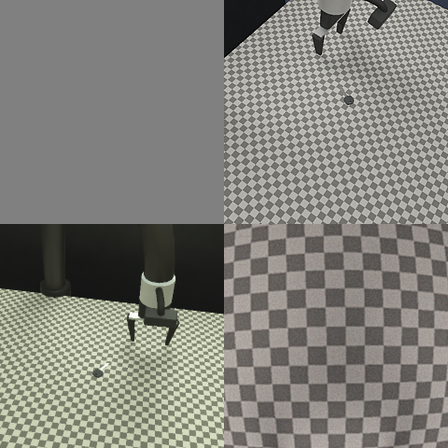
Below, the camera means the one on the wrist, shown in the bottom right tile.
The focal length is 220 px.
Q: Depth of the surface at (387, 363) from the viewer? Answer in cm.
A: 14.3 cm
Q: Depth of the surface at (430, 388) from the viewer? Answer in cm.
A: 14.5 cm
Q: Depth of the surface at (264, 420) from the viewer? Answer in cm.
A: 14.2 cm
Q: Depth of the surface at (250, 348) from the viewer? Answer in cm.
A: 14.0 cm
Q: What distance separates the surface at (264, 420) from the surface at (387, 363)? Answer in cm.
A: 9.5 cm
